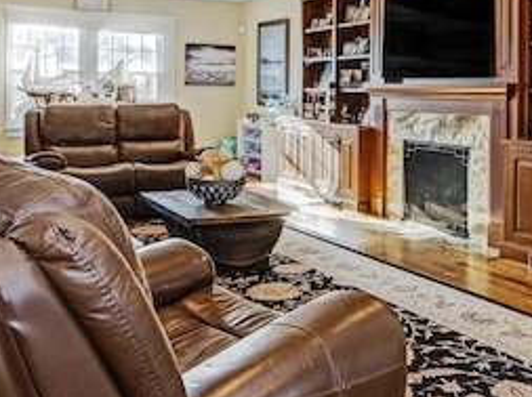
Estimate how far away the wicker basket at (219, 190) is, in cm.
444.5
